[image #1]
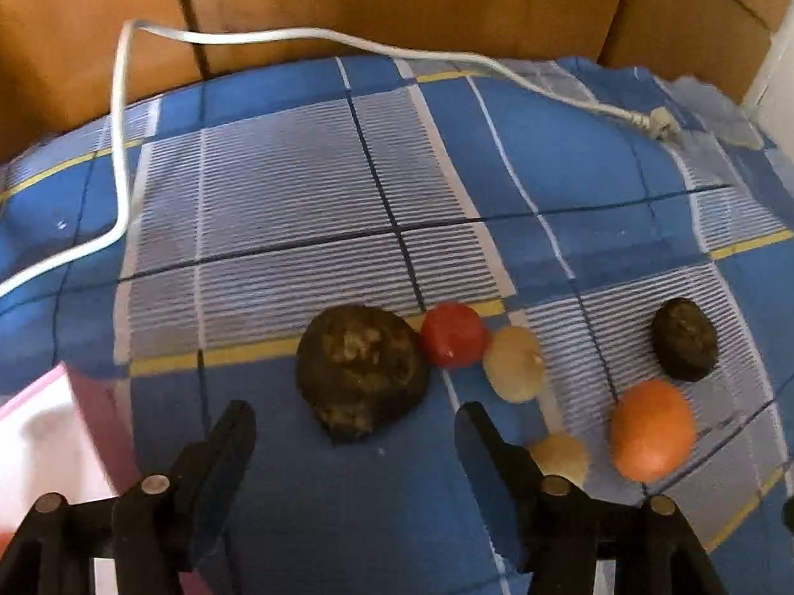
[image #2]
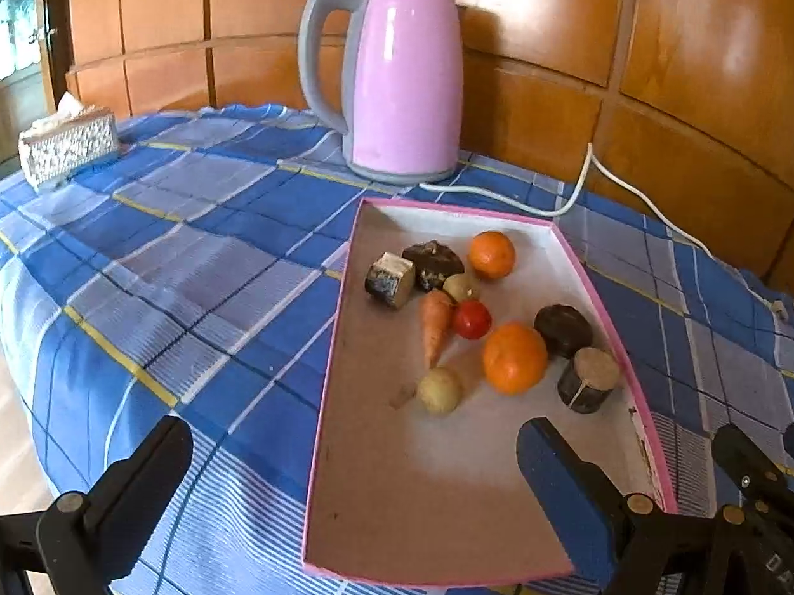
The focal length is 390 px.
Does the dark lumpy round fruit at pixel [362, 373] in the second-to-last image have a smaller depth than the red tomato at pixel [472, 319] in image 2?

Yes

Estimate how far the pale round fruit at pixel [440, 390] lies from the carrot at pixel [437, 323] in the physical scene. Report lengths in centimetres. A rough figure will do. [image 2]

6

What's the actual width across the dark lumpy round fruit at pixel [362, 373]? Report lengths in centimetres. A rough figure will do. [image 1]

4

